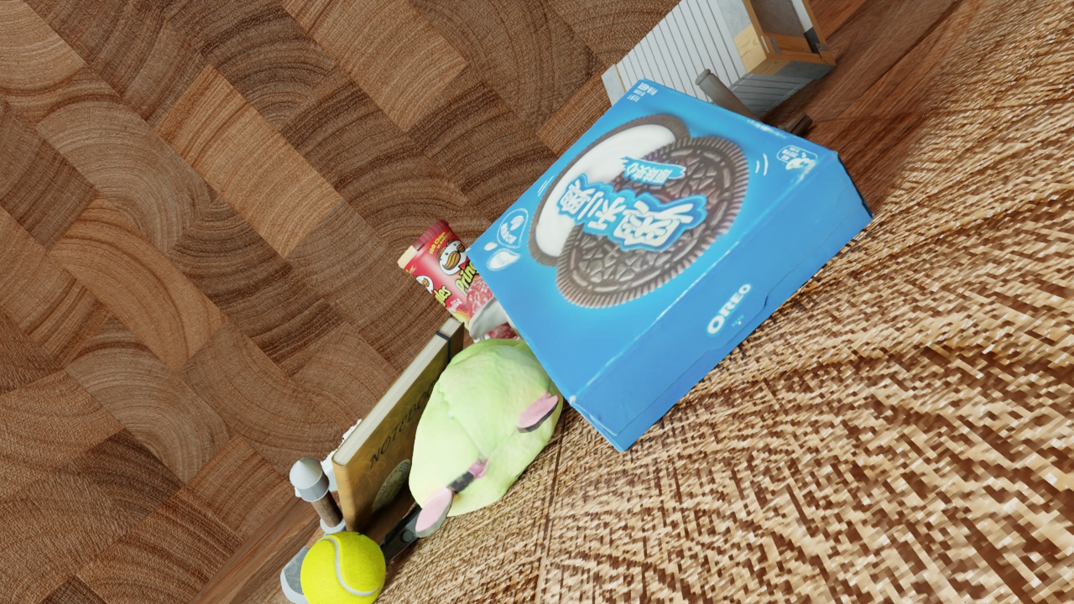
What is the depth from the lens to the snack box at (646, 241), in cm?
51.4
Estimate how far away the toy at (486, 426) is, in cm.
60.3
